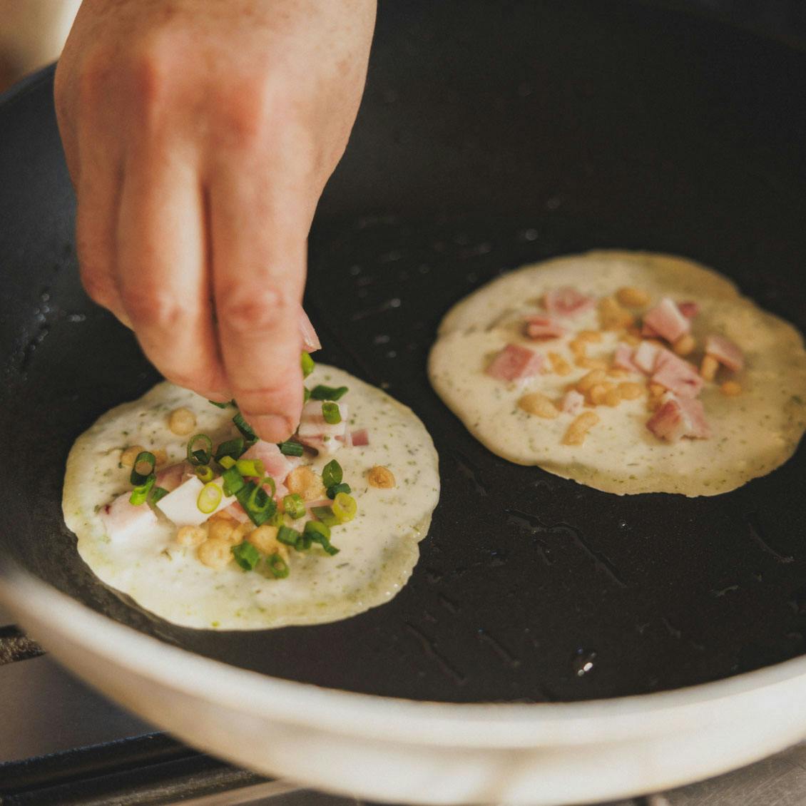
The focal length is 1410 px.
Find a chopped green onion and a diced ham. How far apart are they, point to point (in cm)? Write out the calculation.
Chopped green onion: at (256, 503), depth ≈ 35.9 cm
Diced ham: at (188, 503), depth ≈ 35.9 cm
Difference in the image plane ≈ 1.7 cm
Depth difference = 35.9 - 35.9 = 0.0 cm
Distance = sqrt(difference in the image plane^2 + depth difference^2) = sqrt(1.7^2 + 0.0^2) = 1.7 cm
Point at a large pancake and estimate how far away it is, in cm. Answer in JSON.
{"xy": [234, 587], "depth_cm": 35.4}
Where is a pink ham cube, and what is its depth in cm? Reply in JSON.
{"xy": [515, 364], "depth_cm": 41.8}
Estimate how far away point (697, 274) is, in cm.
45.7
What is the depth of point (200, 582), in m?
0.354
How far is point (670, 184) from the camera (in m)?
0.471
